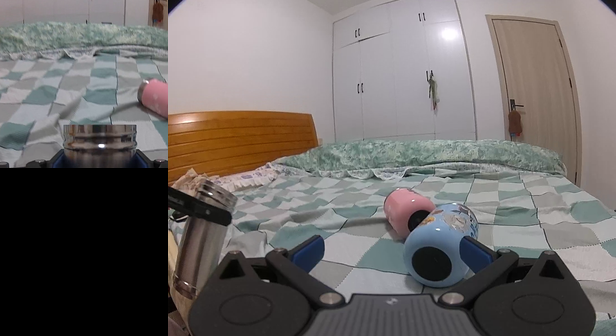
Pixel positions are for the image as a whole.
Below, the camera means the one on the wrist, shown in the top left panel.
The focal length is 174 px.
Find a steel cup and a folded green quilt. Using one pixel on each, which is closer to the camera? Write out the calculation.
Steel cup: at (99, 160), depth ≈ 11.1 cm
Folded green quilt: at (83, 37), depth ≈ 98.6 cm
Depths: 11.1 < 98.6
Answer: steel cup
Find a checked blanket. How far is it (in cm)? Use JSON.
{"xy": [32, 100], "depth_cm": 49.3}
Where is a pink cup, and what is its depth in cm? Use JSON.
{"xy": [162, 104], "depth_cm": 40.3}
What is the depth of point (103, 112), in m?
0.423
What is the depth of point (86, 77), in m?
0.638
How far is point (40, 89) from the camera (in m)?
0.553
